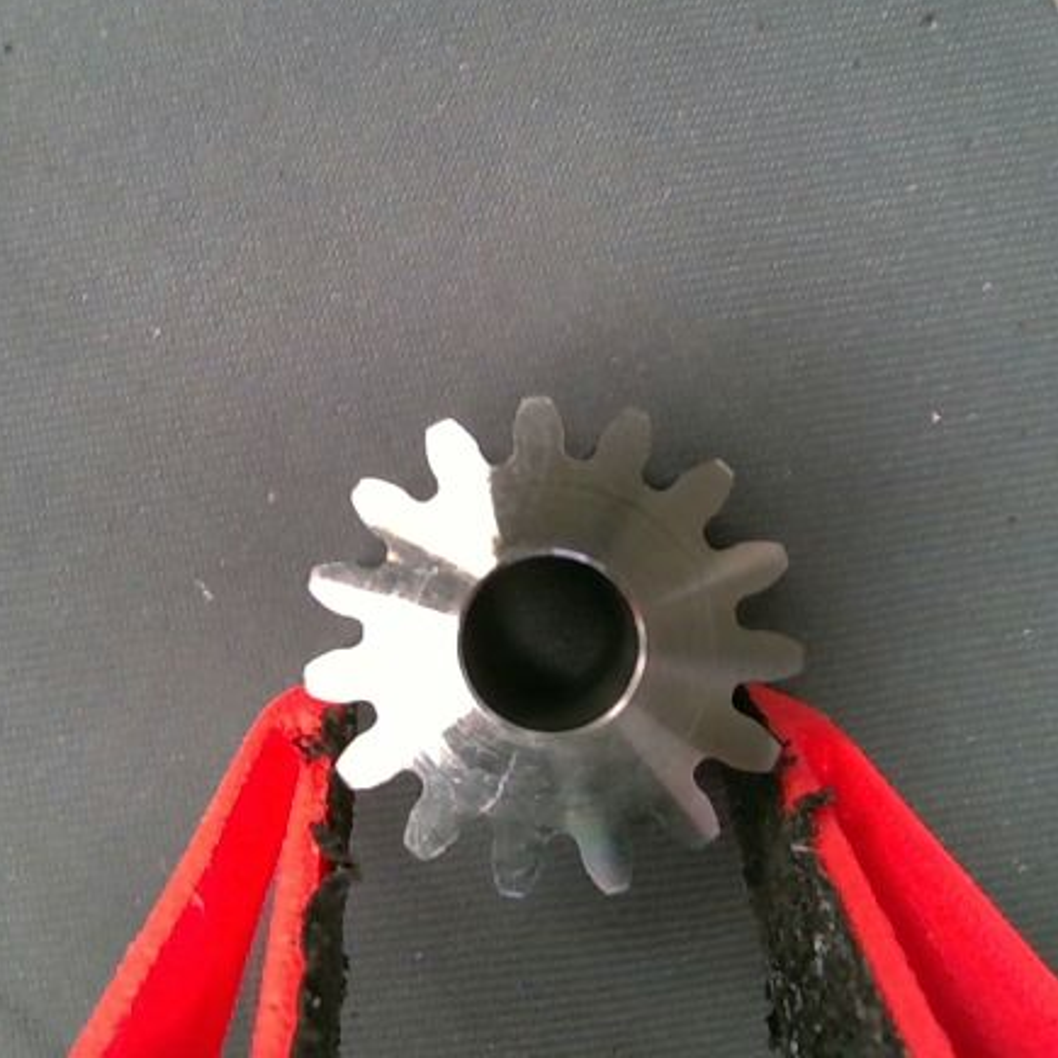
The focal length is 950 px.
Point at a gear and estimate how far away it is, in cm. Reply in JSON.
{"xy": [553, 655], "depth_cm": 8.9}
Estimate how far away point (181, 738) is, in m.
0.10
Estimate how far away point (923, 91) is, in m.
0.10
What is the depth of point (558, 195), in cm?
10.6
